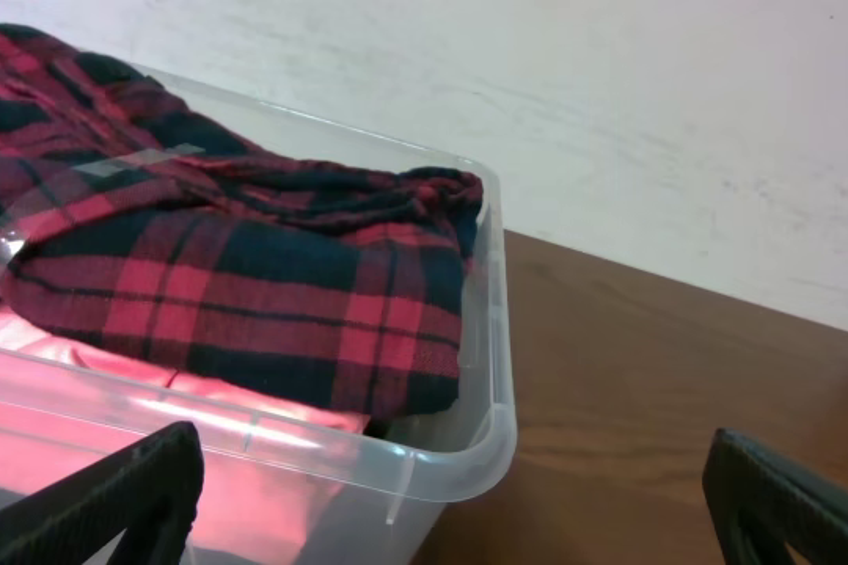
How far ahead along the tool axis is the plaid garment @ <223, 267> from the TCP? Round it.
10 cm
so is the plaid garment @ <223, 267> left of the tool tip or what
Yep
